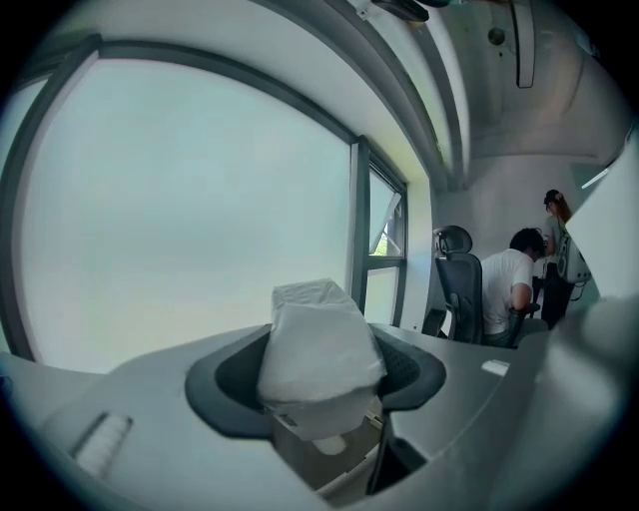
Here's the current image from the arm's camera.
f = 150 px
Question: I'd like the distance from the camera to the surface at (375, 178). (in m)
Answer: The surface at (375, 178) sits about 1.253 metres away.

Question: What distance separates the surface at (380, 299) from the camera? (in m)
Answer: I'd estimate 1.326 metres.

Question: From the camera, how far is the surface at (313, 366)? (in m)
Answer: I'd say 0.074 metres.

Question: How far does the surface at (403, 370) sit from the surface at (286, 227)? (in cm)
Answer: Straight line: 64.2 centimetres.

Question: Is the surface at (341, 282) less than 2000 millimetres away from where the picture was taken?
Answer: yes

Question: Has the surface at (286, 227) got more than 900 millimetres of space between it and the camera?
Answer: no

